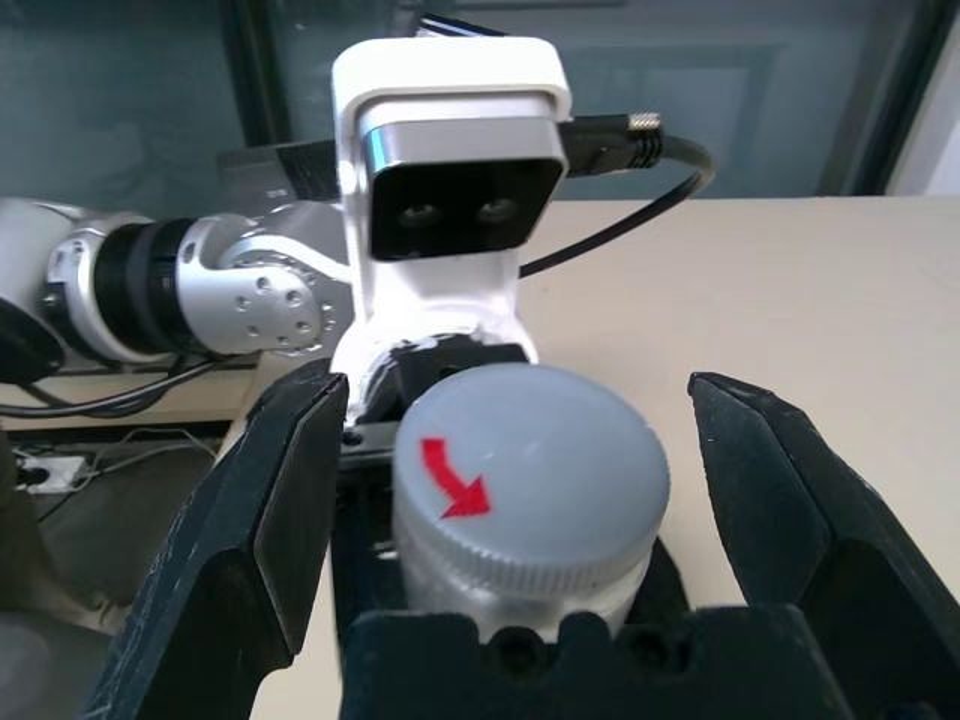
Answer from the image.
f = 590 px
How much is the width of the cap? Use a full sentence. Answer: Edge to edge, the cap spans 0.05m.
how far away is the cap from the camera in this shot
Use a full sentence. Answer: The cap is at a depth of 0.11m.
